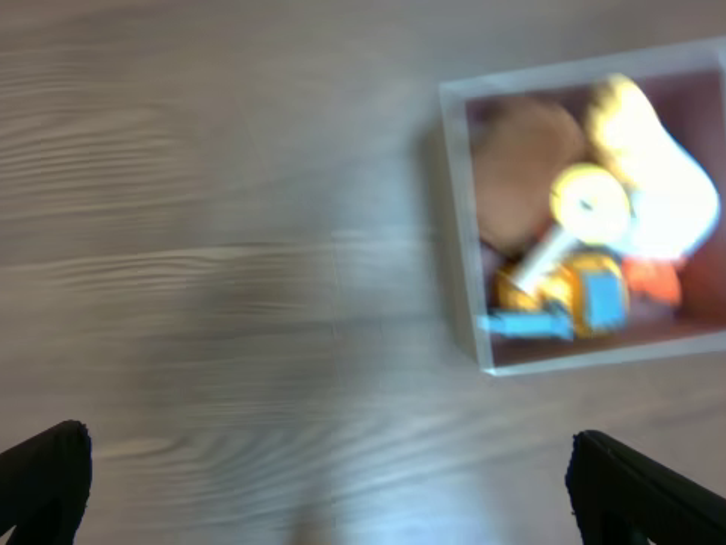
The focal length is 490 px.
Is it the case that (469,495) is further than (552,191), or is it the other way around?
(469,495)

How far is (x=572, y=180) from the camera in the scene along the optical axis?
35.3 centimetres

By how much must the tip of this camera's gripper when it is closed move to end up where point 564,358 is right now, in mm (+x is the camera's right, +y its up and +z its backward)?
(147, -26, -254)

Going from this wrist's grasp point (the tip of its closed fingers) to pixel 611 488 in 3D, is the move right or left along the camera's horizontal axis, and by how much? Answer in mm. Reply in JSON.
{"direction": "right", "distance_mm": 48}

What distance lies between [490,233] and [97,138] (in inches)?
13.15

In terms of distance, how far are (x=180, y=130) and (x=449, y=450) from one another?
36.0 cm

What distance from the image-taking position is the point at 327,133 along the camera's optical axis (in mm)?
415

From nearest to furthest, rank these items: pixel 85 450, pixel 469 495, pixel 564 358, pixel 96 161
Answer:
pixel 85 450, pixel 564 358, pixel 96 161, pixel 469 495

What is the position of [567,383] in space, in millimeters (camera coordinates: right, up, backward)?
(177, -97, -436)

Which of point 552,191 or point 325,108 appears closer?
point 552,191

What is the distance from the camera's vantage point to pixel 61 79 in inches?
15.80

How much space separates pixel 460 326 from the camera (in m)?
0.42

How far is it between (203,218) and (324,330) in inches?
5.56

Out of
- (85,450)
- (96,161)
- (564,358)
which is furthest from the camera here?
(96,161)

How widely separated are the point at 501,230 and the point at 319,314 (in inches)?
6.42

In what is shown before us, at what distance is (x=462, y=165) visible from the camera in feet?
1.11

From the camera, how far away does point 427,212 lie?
423 mm

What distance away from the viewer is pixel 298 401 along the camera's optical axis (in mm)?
424

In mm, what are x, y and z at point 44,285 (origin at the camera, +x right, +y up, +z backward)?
(-277, -11, -408)

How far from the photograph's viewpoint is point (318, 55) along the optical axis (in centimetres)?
41.2

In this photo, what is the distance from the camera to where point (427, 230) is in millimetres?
424

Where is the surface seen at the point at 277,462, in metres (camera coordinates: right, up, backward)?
(-0.075, -0.166, -0.426)

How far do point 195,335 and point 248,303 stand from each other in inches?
2.12

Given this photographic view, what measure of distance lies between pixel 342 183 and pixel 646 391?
320mm

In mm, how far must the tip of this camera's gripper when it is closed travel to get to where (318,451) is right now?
356

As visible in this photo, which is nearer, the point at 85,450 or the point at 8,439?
the point at 85,450

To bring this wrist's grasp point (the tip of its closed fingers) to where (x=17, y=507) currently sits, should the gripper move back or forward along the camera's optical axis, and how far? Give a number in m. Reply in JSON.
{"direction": "back", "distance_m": 0.025}
